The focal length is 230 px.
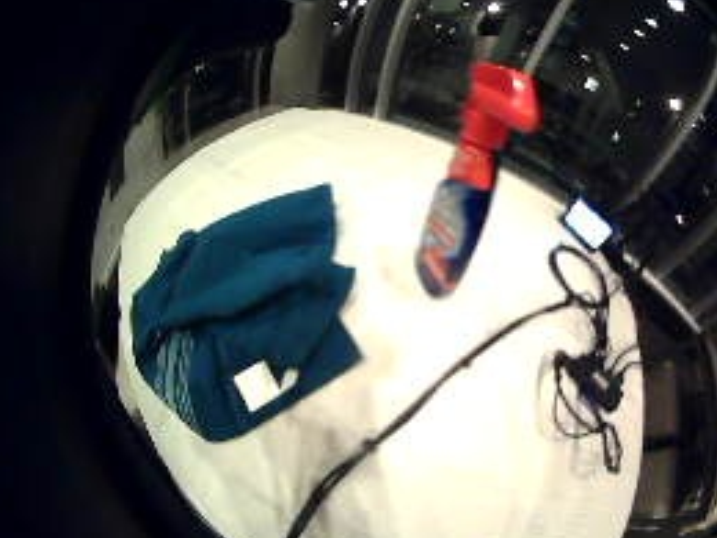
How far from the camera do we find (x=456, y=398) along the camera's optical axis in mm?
192

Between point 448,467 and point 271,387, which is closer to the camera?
point 448,467

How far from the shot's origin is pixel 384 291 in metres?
0.269

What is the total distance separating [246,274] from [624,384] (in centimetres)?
57.8

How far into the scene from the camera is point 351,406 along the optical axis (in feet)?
0.644

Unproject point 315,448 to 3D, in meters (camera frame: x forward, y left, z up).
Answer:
(0.174, 0.058, -0.165)

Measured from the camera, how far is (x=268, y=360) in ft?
0.738

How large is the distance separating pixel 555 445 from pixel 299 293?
13.84 inches

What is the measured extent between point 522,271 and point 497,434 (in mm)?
239

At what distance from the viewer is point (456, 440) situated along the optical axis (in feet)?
0.548

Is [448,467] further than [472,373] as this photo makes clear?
No

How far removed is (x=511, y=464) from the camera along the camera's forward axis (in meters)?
0.136

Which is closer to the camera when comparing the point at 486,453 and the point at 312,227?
the point at 486,453

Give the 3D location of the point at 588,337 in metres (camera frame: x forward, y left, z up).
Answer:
(0.202, -0.335, -0.112)

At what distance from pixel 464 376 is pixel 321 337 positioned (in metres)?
0.159

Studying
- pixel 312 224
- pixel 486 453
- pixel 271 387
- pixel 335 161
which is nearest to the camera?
pixel 486 453

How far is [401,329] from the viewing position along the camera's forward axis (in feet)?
0.787

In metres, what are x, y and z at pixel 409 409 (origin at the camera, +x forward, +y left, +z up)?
(0.189, -0.039, -0.136)

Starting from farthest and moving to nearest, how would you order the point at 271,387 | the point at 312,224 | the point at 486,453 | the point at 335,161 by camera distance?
the point at 335,161 > the point at 312,224 > the point at 271,387 > the point at 486,453

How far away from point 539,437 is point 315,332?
10.82 inches

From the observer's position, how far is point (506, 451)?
0.147 metres

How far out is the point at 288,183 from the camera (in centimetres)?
40.5

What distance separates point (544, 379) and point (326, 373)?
0.255 meters
